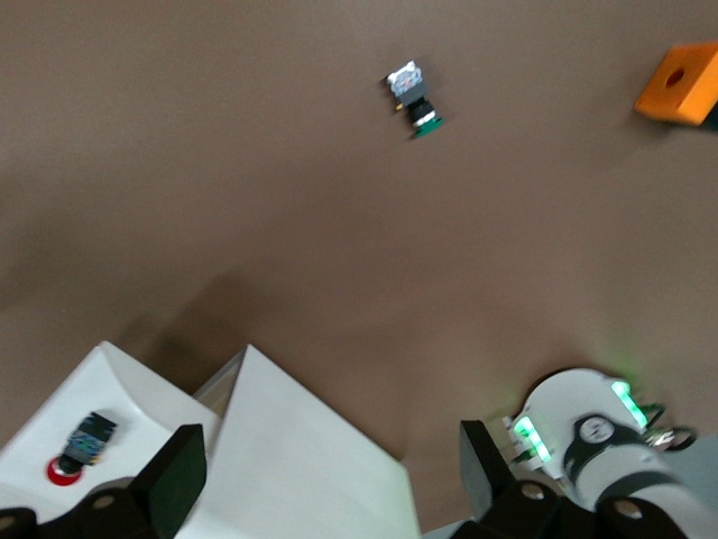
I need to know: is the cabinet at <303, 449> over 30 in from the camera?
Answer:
Nope.
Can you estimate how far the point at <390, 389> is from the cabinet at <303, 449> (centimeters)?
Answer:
About 18.3 cm.
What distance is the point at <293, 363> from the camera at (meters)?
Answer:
About 0.653 m.
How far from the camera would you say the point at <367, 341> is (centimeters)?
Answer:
About 64.5 cm.
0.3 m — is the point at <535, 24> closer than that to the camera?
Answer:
Nope.
